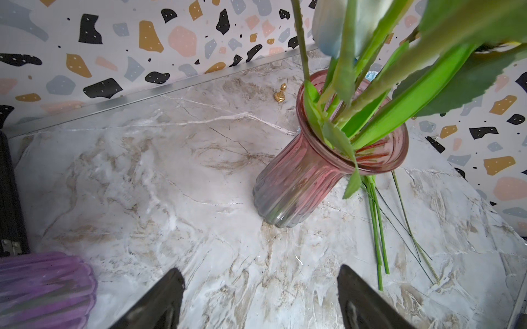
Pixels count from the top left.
Query: gripper to the small gold pawn at pixel (280, 93) move?? left right up down fwd back
Result: right: 1.8 inches, up: 1.8 inches, forward: 15.7 inches
